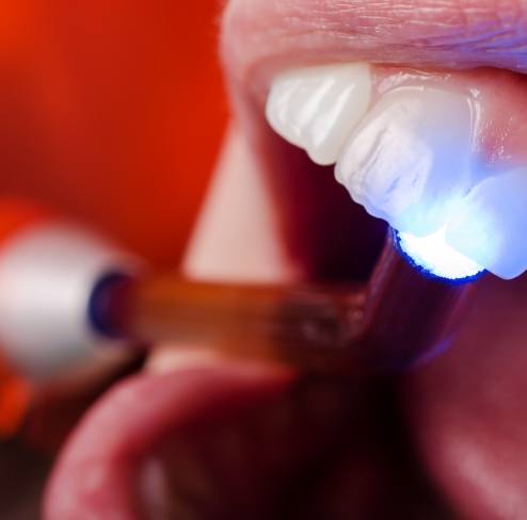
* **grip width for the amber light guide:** 9 mm
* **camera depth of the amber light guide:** 162 mm
